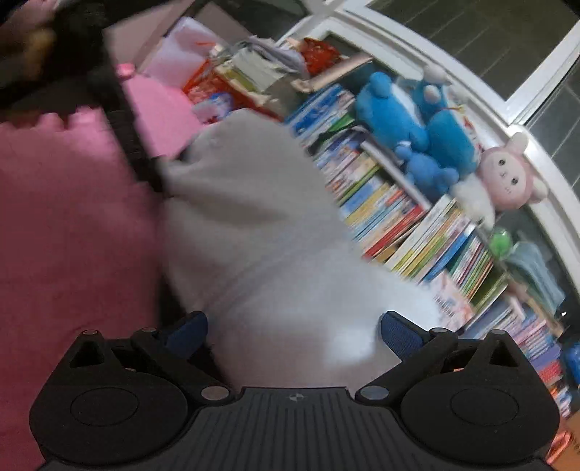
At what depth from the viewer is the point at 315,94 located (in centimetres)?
52.5

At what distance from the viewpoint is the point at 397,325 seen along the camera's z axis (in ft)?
0.36

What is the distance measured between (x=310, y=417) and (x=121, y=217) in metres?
0.26

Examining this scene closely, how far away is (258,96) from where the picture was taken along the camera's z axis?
0.51 m

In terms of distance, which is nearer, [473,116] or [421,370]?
[421,370]

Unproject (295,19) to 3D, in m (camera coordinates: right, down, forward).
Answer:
(-0.003, -0.820, 0.706)

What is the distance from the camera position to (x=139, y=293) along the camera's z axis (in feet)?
0.61

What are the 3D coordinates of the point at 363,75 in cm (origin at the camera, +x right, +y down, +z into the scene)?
(15.1, -40.0, 51.7)

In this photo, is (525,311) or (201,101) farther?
(201,101)

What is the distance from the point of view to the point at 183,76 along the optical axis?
0.63m

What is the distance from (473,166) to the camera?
47.6cm

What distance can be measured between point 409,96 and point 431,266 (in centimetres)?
36.7

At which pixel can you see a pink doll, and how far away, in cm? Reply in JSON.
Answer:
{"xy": [508, 174], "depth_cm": 44.7}

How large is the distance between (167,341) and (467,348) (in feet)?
0.33

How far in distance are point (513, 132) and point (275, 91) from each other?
0.58 meters

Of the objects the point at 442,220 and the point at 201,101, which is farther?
the point at 201,101

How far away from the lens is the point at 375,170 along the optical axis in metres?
0.53

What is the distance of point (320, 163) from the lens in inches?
22.13
